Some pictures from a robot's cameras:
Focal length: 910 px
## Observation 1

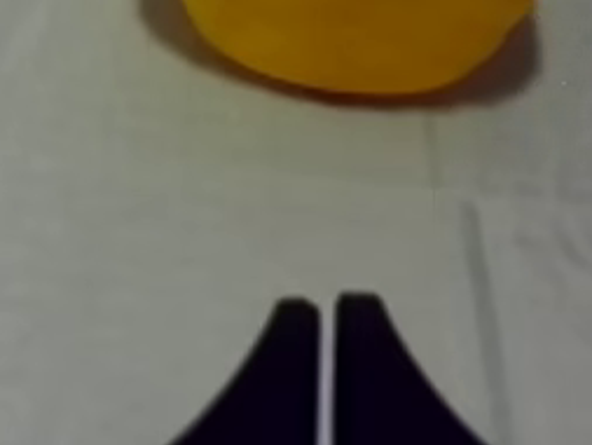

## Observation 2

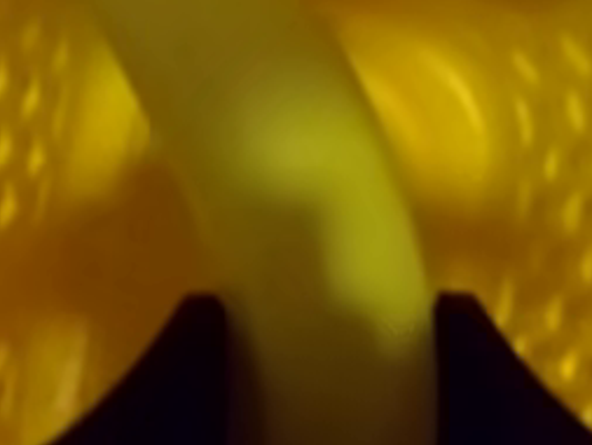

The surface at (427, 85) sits 11 inches from the camera.
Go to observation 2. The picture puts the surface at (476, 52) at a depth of 10 inches.
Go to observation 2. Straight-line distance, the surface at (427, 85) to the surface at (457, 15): 1 inch.
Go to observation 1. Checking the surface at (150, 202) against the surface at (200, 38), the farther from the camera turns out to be the surface at (200, 38).
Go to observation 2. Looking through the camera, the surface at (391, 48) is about 11 inches away.
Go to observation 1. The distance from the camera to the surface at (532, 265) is 13 inches.
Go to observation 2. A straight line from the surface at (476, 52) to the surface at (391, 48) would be 1 inch long.
